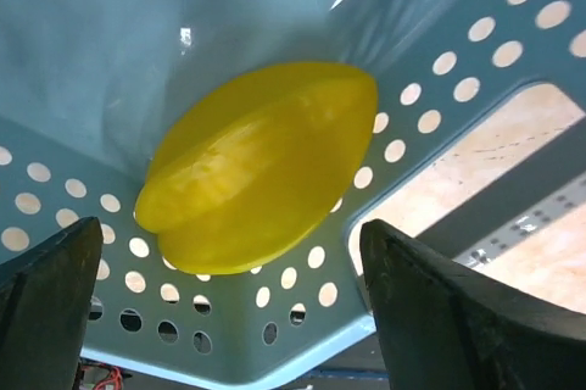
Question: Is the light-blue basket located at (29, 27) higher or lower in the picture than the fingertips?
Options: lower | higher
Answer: higher

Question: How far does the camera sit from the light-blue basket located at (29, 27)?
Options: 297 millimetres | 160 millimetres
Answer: 160 millimetres

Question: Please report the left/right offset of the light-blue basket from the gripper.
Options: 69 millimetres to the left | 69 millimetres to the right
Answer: 69 millimetres to the left

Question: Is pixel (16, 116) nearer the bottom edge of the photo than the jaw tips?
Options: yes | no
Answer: no

